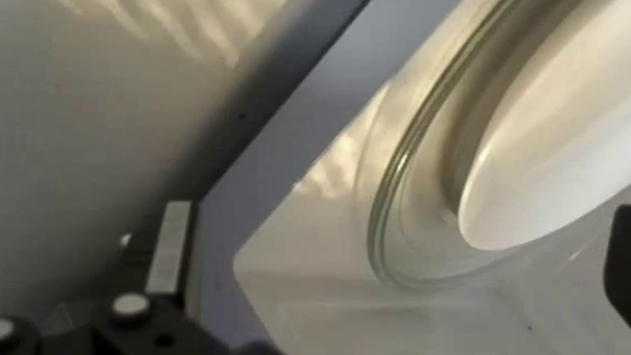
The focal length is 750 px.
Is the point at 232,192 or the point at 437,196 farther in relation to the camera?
the point at 437,196

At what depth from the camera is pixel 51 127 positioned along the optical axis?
0.236m

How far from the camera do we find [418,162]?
290 millimetres

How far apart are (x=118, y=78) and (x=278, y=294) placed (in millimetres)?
106

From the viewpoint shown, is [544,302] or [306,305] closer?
[306,305]

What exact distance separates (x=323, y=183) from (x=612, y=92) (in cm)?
14.4

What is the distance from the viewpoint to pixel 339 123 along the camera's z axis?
258mm

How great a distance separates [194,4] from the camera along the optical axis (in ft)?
0.757

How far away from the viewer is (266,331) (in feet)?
0.871

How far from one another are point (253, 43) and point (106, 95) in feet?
0.179

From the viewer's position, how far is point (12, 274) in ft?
0.916

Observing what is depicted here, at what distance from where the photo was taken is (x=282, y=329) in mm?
279

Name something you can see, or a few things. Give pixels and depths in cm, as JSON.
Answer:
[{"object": "turntable", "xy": [423, 220], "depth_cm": 32.6}]

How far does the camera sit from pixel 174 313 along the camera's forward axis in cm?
11.4

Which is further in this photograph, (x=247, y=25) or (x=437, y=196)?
(x=437, y=196)

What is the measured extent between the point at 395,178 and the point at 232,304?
0.075 meters

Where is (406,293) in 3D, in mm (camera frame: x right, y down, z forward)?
(43, 55, 366)

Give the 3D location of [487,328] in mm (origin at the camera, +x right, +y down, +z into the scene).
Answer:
(94, 83, 431)
